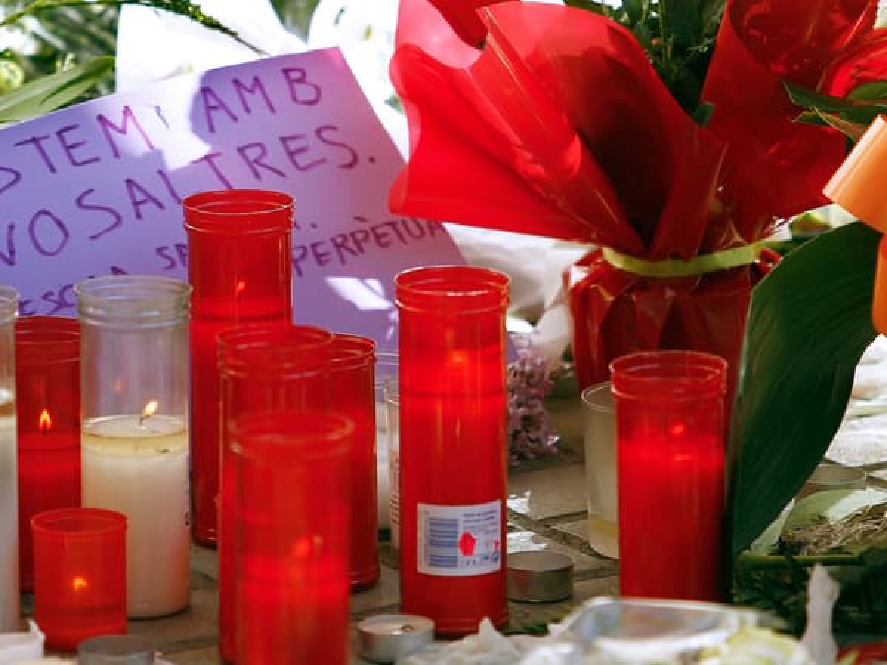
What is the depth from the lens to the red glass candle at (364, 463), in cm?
247.9
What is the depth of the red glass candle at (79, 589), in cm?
238.5
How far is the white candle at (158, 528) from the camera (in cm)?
244.5
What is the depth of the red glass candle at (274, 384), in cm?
233.8
